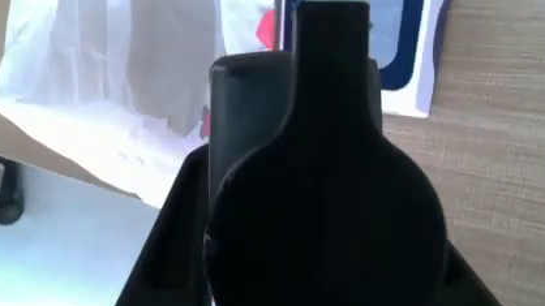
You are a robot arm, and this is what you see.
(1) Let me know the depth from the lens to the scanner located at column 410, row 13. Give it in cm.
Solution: 24 cm
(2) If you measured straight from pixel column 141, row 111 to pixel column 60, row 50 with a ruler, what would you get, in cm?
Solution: 9 cm
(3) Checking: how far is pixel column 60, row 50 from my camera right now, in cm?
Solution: 39 cm
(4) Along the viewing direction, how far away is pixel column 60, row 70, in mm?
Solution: 396 mm
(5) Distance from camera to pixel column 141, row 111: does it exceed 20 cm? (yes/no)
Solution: yes
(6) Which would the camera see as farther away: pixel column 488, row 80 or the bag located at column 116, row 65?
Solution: the bag located at column 116, row 65
